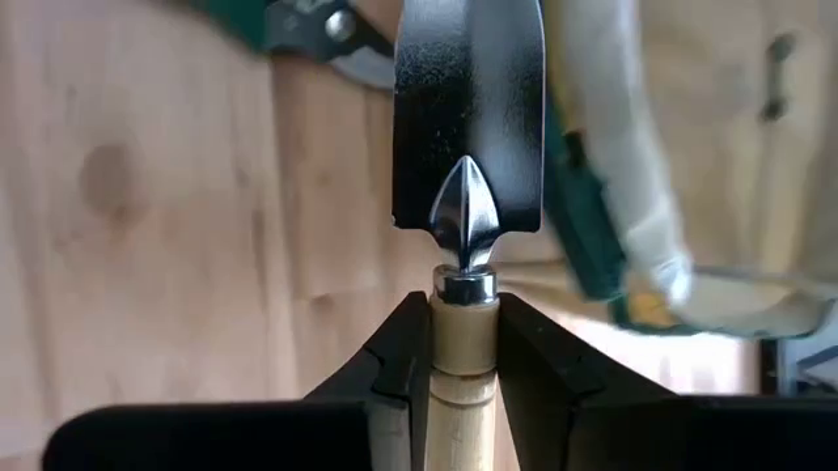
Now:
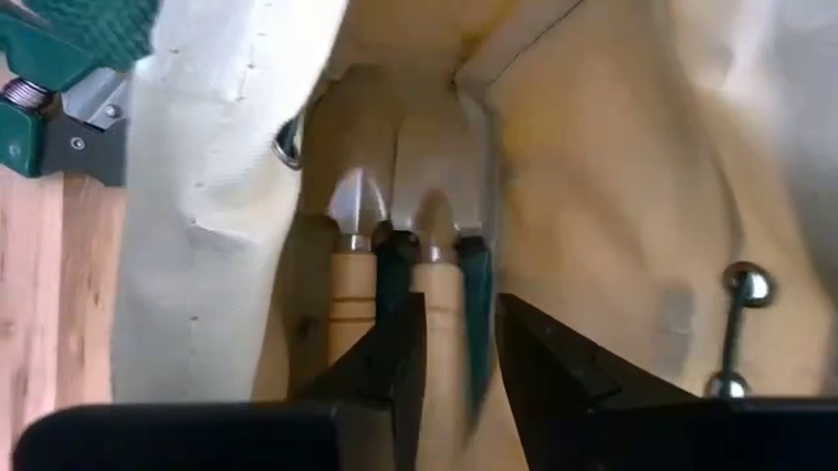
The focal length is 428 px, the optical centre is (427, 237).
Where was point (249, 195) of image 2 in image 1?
out of view
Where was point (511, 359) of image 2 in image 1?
on the gripper
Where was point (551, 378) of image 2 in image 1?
on the gripper
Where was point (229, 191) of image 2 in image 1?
out of view
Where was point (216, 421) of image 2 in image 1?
on the gripper
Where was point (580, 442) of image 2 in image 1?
on the gripper
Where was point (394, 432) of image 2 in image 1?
on the gripper
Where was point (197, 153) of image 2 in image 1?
out of view
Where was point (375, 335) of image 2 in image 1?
on the gripper
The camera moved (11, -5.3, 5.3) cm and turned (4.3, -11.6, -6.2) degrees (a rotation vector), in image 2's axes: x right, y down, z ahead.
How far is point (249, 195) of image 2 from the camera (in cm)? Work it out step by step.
Same point in image 1: out of view, so can't triangulate
Depth: about 6.3 cm
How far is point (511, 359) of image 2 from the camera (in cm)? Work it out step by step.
Same point in image 1: it moves with the camera, so can't triangulate
Depth: about 9.2 cm
